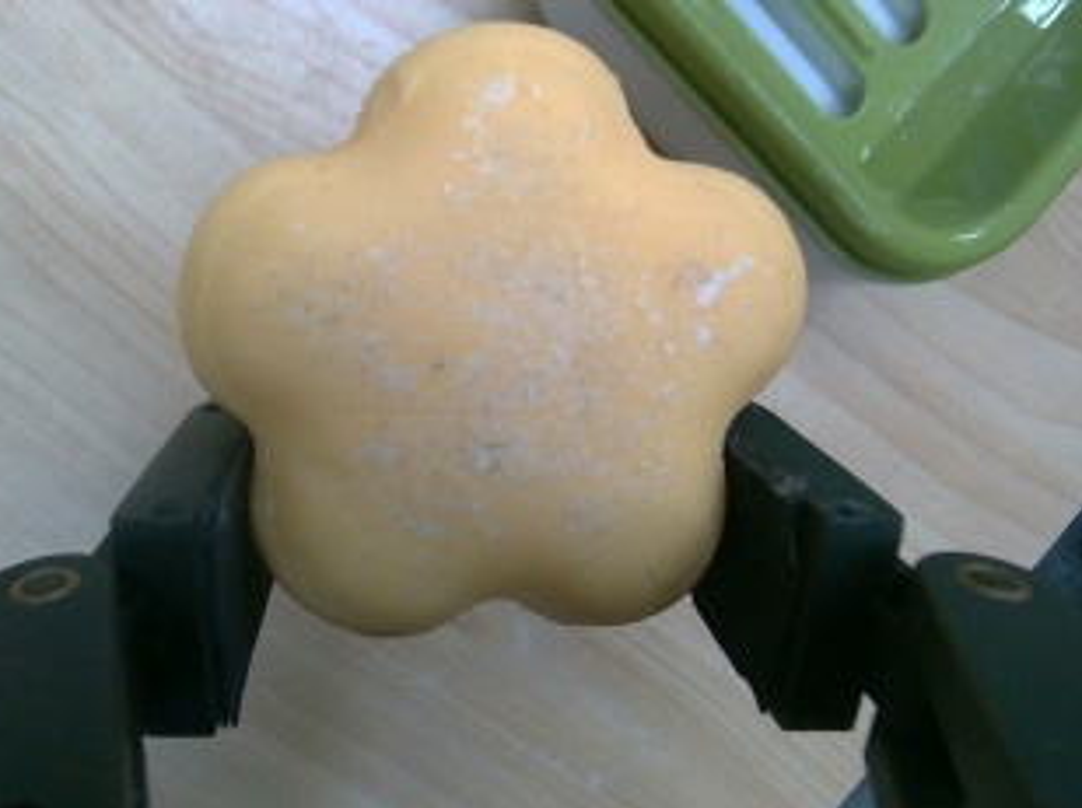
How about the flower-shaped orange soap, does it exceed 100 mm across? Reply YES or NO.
NO

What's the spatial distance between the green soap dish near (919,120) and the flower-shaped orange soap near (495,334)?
117 mm

